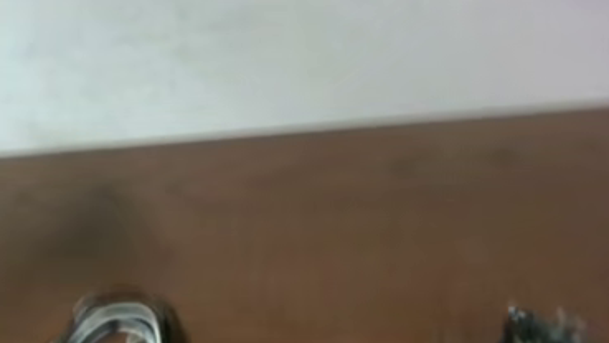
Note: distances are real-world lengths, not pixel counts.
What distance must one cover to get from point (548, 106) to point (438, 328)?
1.066 ft

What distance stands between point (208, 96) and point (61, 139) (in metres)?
0.224

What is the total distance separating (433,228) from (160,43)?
358mm

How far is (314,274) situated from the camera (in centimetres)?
42.9

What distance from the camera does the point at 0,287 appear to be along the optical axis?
454 millimetres

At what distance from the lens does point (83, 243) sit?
0.496m

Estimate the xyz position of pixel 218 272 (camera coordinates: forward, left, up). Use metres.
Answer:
(0.442, 0.072, -0.085)

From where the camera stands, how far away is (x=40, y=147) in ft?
2.266

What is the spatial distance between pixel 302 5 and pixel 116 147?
0.290 metres

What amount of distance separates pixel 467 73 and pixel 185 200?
0.321m

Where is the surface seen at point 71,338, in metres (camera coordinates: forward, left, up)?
(0.392, 0.181, -0.131)

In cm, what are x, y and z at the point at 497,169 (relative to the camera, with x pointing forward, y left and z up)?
(51.6, -17.0, 0.2)

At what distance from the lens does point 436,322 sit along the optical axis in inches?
14.85

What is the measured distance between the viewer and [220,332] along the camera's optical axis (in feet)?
1.269

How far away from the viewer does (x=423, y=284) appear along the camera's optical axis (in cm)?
40.7

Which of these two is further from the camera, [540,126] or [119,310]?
[540,126]

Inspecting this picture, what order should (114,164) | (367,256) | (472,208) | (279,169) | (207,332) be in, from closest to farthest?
(207,332), (367,256), (472,208), (279,169), (114,164)

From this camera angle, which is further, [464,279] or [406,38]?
[406,38]

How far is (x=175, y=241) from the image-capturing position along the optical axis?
0.482 metres

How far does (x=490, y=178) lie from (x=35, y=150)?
556 mm

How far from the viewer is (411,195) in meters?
0.499

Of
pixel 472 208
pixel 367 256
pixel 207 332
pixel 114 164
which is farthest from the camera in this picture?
pixel 114 164

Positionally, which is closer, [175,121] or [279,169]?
[279,169]
